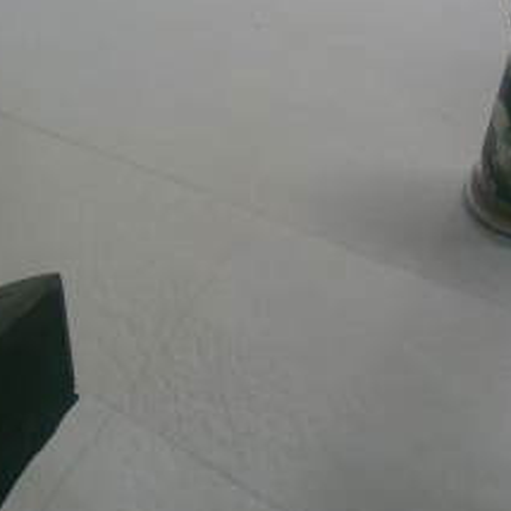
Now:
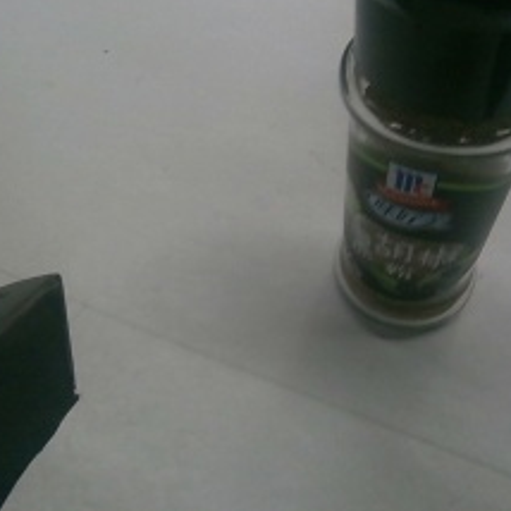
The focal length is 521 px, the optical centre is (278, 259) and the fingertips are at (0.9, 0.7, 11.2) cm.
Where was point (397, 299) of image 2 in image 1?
out of view
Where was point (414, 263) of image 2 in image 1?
out of view
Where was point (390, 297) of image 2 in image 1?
out of view
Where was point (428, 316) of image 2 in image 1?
out of view
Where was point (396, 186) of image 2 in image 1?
out of view
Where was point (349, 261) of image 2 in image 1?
[485, 178]
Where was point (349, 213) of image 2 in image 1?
[495, 133]
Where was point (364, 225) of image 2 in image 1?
[508, 141]
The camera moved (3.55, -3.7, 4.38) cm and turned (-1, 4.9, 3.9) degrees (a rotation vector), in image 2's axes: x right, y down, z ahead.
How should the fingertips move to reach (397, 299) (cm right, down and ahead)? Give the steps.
In image 1: out of view, so can't triangulate
Estimated depth ≈ 14.3 cm
Right of the camera = (x − centre x) × depth ÷ focal length = (397 − 278) × 14.3 ÷ 521 = 3.3 cm
Down from the camera = (y − centre y) × depth ÷ focal length = (299 − 259) × 14.3 ÷ 521 = 1.1 cm
Offset = (right, down, depth) − fingertips = (3.3, 1.1, 14.3) − (0.9, 0.7, 11.2) = (2.4, 0.4, 3.1) cm
If I closed now, would that point be between the fingertips? no
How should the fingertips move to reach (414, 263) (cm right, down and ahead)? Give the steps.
In image 1: out of view, so can't triangulate
Estimated depth ≈ 12.5 cm
Right of the camera = (x − centre x) × depth ÷ focal length = (414 − 278) × 12.5 ÷ 521 = 3.3 cm
Down from the camera = (y − centre y) × depth ÷ focal length = (263 − 259) × 12.5 ÷ 521 = 0.1 cm
Offset = (right, down, depth) − fingertips = (3.3, 0.1, 12.5) − (0.9, 0.7, 11.2) = (2.4, -0.6, 1.3) cm
If I closed now, would that point be between the fingertips? maybe
